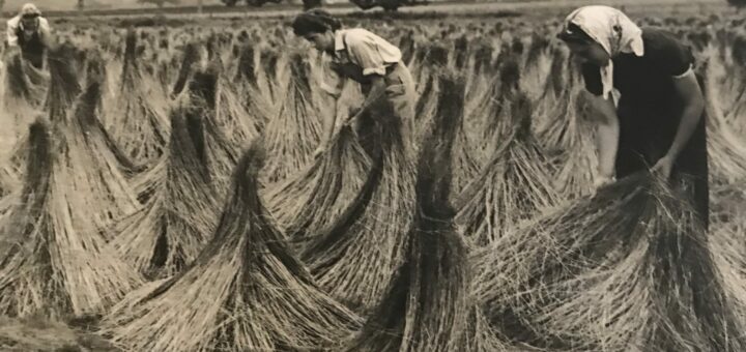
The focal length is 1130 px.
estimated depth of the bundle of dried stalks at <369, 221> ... 4.561 metres
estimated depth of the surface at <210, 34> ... 4.880 metres
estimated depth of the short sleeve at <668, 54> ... 4.517 metres
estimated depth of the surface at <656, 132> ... 4.504 metres
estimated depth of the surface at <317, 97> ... 4.708 metres
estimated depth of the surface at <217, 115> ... 4.807 metres
